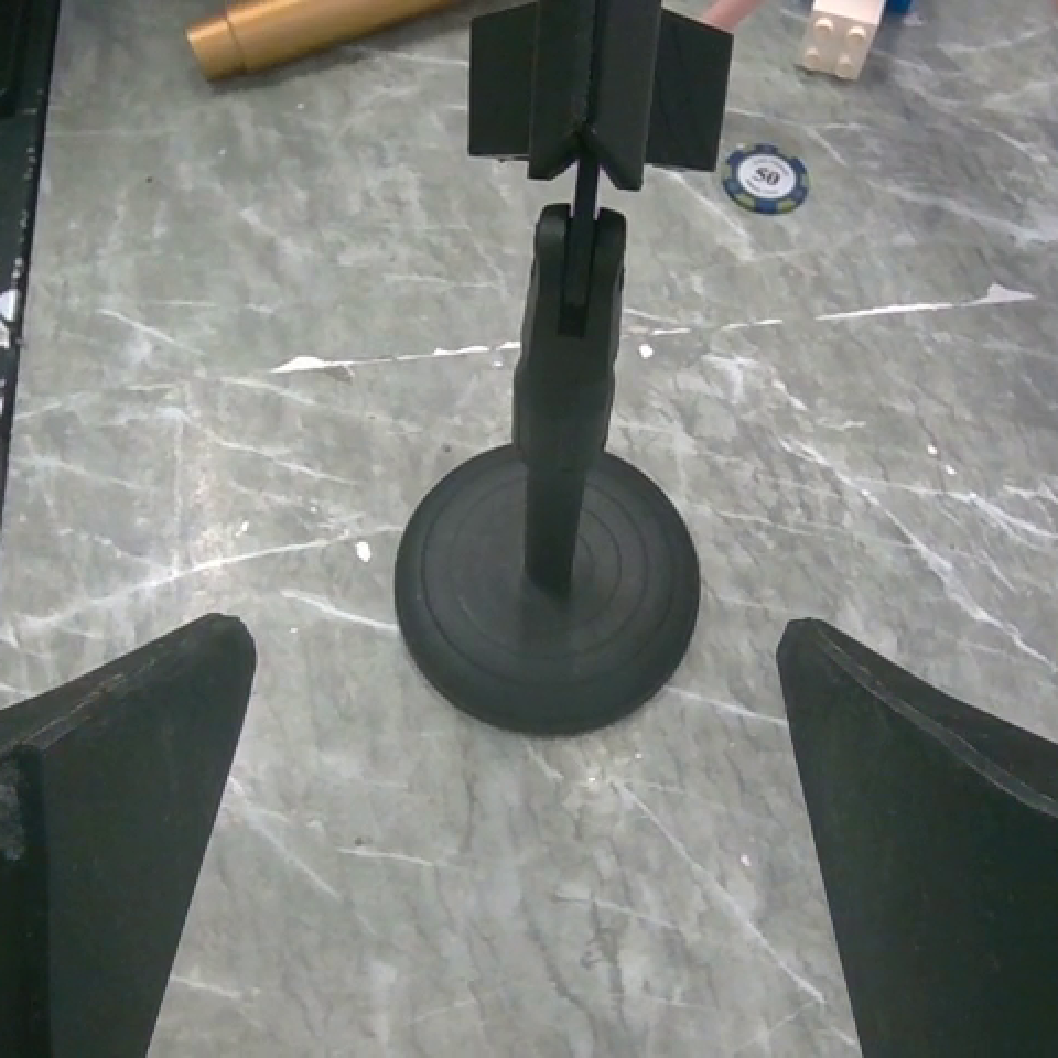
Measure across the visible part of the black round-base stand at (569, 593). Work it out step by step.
True span ≈ 10.7 cm
Edges: (396, 579), (697, 605)
Apparent span = √((697 - 396)² + (605 - 579)²) = 302 px
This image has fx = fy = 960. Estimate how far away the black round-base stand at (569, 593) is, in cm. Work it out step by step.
Distance from the camera = focal length · true span / apparent span = 960 · 10.7 / 302 = 34.0 cm
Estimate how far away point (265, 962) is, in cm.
29.6
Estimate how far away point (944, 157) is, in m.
0.451
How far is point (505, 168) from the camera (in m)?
0.438
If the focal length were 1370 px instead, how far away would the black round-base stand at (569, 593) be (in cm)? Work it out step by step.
Distance from the camera = focal length · true span / apparent span = 1370 · 10.7 / 302 = 48.5 cm
